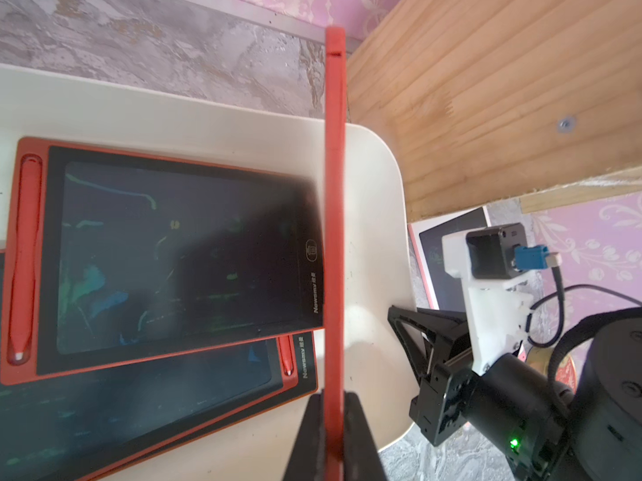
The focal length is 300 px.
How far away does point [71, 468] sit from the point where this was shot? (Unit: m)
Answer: 0.194 m or so.
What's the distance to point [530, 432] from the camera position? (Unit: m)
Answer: 0.181 m from the camera.
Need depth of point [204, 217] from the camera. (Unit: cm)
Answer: The camera is 23.3 cm from point [204, 217].
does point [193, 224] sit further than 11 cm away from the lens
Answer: Yes
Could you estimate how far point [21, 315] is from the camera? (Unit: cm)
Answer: It's roughly 18.5 cm from the lens.
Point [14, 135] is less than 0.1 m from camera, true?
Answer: No
